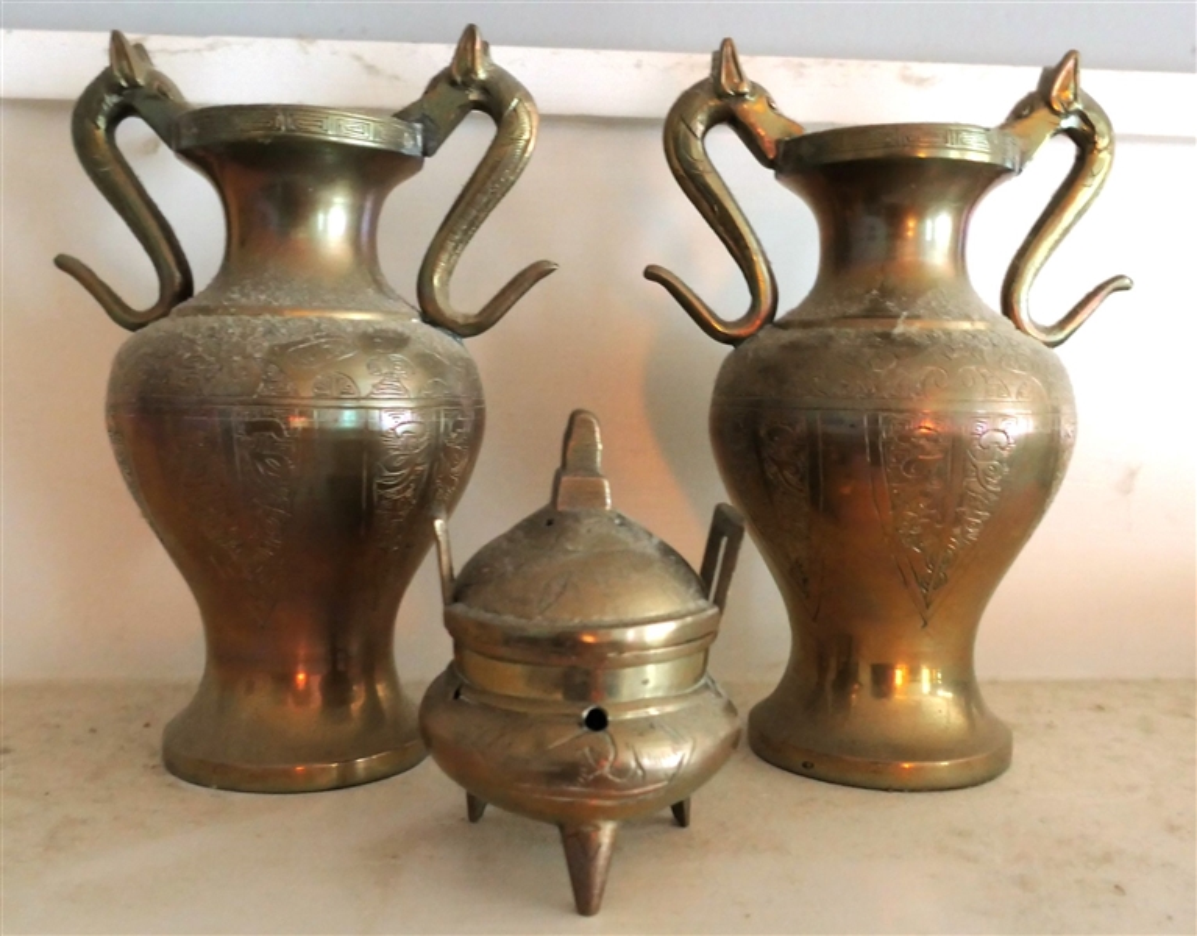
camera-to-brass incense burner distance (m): 0.441
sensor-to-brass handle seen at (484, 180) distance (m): 0.548
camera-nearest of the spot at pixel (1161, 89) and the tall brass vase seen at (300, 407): tall brass vase seen at (300, 407)
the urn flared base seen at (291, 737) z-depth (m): 0.528
